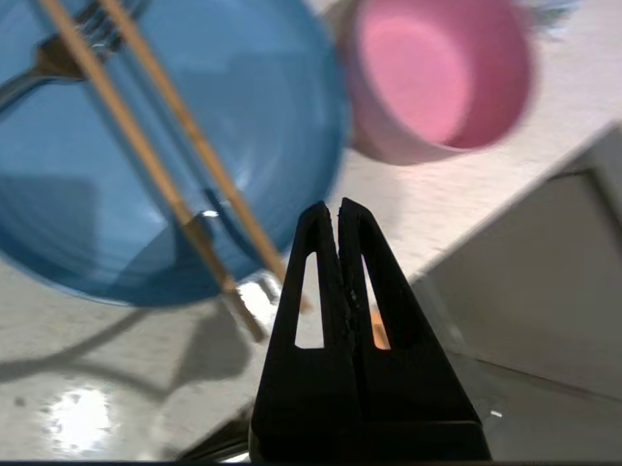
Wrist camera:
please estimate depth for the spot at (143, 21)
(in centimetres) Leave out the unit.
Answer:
24.0
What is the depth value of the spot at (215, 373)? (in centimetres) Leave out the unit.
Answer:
23.9
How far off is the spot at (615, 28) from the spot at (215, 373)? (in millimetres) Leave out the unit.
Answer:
430
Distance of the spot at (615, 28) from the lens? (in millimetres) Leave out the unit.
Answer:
380
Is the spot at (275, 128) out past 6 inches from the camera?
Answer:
Yes
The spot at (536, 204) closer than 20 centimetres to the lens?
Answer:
No
